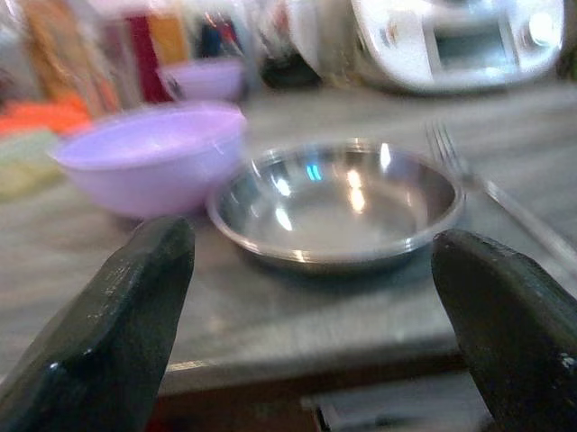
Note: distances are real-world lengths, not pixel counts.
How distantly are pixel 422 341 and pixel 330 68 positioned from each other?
645mm

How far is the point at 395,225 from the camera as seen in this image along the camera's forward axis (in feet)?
0.803

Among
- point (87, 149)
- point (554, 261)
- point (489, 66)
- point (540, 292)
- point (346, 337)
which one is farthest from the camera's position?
point (489, 66)

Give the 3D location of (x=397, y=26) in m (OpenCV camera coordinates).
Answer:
(0.147, -0.268, 0.520)

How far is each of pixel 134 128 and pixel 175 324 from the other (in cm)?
29.1

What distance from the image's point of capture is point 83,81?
420 millimetres

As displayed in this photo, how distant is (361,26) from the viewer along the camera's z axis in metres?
0.529

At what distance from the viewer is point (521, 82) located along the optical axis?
1.830 feet

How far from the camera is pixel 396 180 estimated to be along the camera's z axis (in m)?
0.272

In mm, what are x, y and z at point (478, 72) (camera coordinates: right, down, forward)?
(254, -197, 504)

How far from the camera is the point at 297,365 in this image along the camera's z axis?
173mm

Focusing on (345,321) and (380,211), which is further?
(380,211)

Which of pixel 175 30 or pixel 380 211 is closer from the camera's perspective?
pixel 380 211

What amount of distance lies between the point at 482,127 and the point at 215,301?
352mm

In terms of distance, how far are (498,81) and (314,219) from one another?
15.96 inches

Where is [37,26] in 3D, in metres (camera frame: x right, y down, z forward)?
(-0.420, -0.311, 0.602)

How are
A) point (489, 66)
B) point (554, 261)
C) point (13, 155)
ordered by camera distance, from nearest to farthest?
point (554, 261), point (13, 155), point (489, 66)

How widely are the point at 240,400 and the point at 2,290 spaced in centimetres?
17.6

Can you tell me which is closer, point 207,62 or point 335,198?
point 335,198

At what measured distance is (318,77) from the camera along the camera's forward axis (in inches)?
26.91

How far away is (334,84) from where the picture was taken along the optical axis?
2.221 feet

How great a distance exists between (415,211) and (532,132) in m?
0.224

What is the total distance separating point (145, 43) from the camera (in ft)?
2.130
